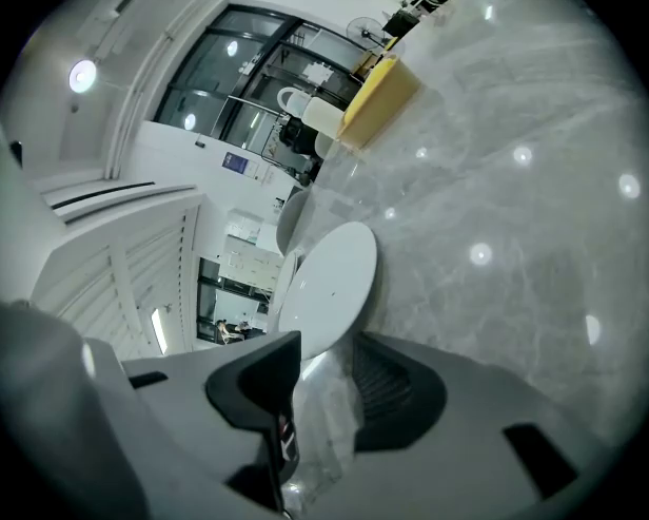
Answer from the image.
Between point (382, 331) and point (318, 194), the one closer to the camera is point (382, 331).
Measured from the camera, the farther of point (423, 266) and point (371, 216) is point (371, 216).
The camera sees point (208, 225) at a depth of 2804mm.
Of point (258, 217) and point (420, 166), the camera is farther from point (258, 217).
The distance separating point (423, 266) and point (371, 216) is roughly 80mm.
